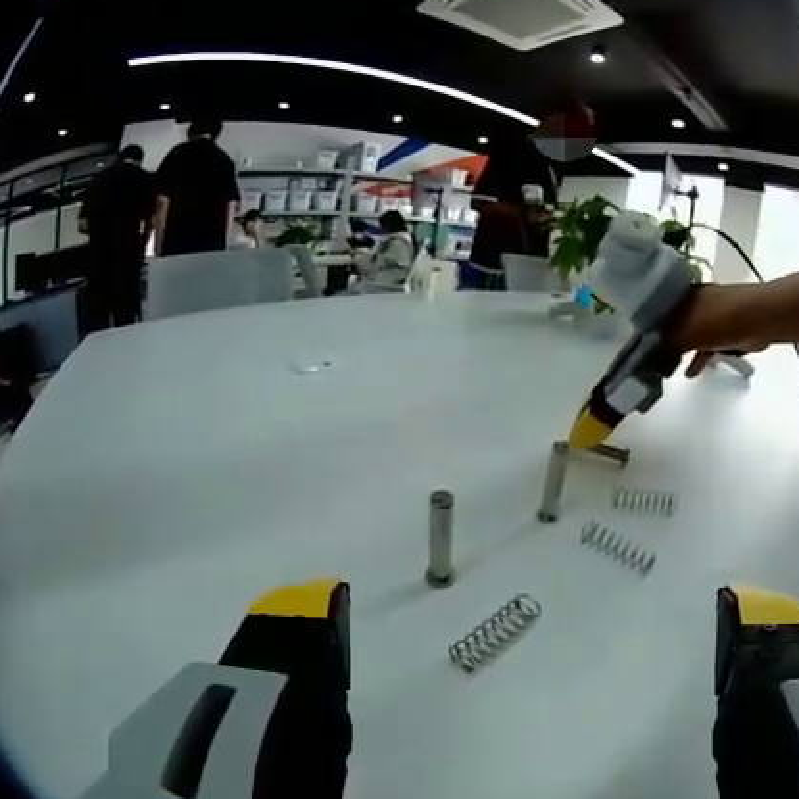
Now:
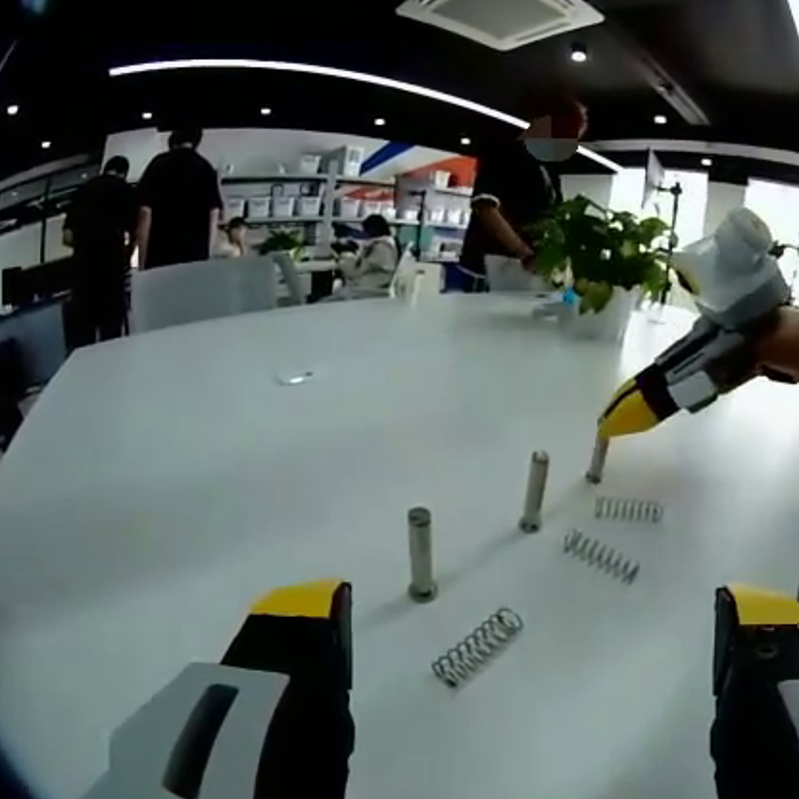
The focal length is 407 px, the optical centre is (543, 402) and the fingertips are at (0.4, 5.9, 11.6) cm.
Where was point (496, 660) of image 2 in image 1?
[512, 646]
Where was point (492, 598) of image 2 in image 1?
[510, 584]
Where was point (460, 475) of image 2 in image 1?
[475, 466]
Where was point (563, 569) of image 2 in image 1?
[580, 559]
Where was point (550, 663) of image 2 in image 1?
[564, 652]
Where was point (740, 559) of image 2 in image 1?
[751, 556]
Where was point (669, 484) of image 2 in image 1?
[684, 478]
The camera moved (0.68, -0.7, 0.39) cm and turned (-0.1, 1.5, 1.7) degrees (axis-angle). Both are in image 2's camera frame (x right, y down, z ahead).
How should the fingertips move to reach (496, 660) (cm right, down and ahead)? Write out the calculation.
In image 1: (512, 646)
Lens distortion: too large to triangulate
Depth: about 17.4 cm
Right of the camera: about -2.4 cm
Down from the camera: about 13.0 cm
From the fingertips = (right, down, depth) - fingertips = (-2.4, 13.0, 17.4) - (0.4, 5.9, 11.6) = (-2.8, 7.1, 5.8) cm
If I closed now, would that point be between the fingertips? no
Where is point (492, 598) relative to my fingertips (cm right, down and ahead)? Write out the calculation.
In image 1: (510, 584)
Lens distortion: too large to triangulate
Depth: about 21.4 cm
Right of the camera: about -2.9 cm
Down from the camera: about 11.3 cm
From the fingertips = (right, down, depth) - fingertips = (-2.9, 11.3, 21.4) - (0.4, 5.9, 11.6) = (-3.3, 5.4, 9.8) cm
If I closed now, would that point be between the fingertips? no
